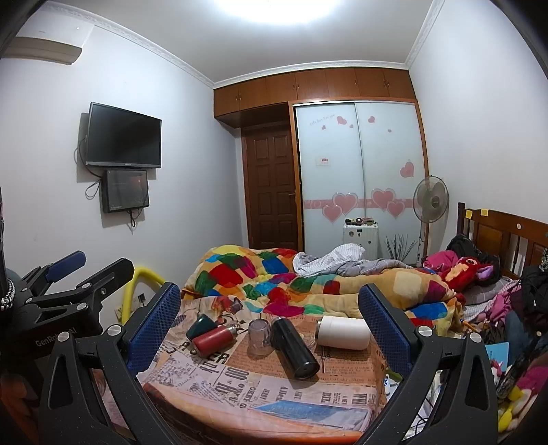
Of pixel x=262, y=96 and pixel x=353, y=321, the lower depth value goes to pixel x=353, y=321.
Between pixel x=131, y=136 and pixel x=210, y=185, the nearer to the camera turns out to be pixel x=131, y=136.
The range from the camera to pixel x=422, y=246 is 5.7 feet.
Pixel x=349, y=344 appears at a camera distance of 1.4 feet.
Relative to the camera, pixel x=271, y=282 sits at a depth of 3.7 feet.
